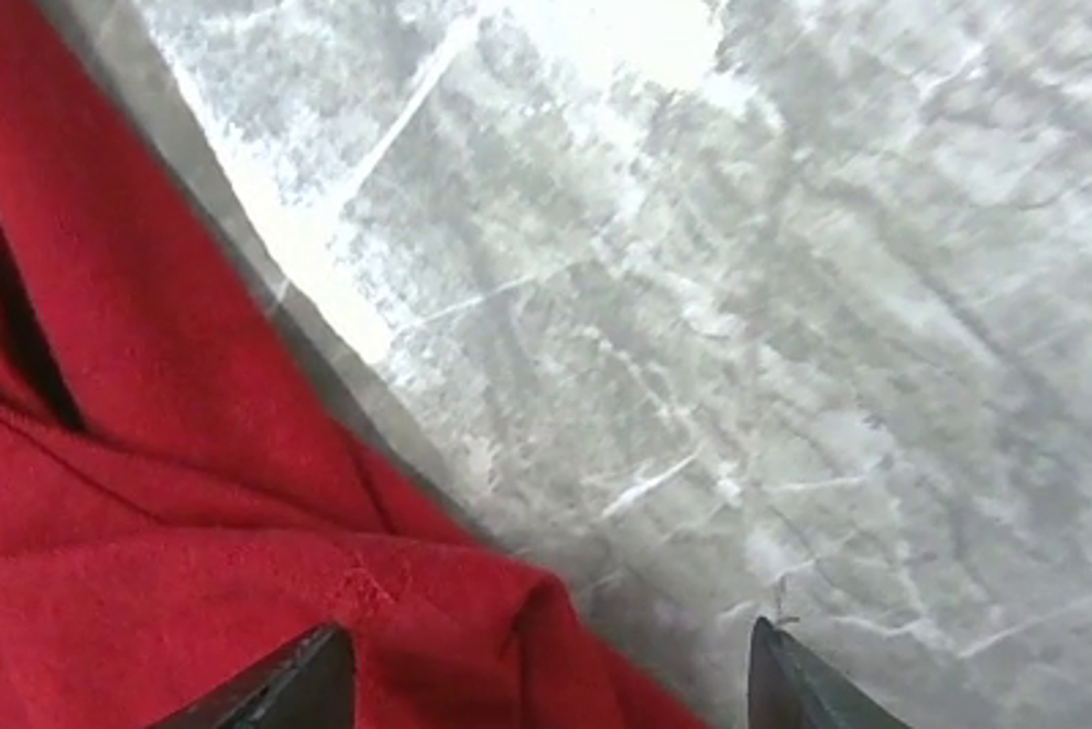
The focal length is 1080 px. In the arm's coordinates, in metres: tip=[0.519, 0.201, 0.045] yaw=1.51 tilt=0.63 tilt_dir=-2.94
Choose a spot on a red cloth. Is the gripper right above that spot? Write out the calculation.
Red cloth: pixel (25, 481)
Where the gripper would land: (568, 610)
Offset right in the image ≈ -0.075 m
Offset up in the image ≈ 0.021 m
Image right, in the arm's axes = (cos(yaw), sin(yaw)) = (cos(1.51), sin(1.51)) = (0.061, 0.998)
Image up, in the arm's axes = (-sin(yaw), cos(yaw)) = (-0.998, 0.061)
Move = offset right × image right + offset up × image up = -0.075 × (0.061, 0.998) + 0.021 × (-0.998, 0.061) = (-0.026, -0.074) m
Target = tip + move = (0.519, 0.201) + (-0.026, -0.074) = (0.493, 0.127) m
Length of the move = √((-0.026)² + (-0.074)²) = 0.078 m
Lined up (within 0.02 m)? 0.078 ≥ 0.02, so no
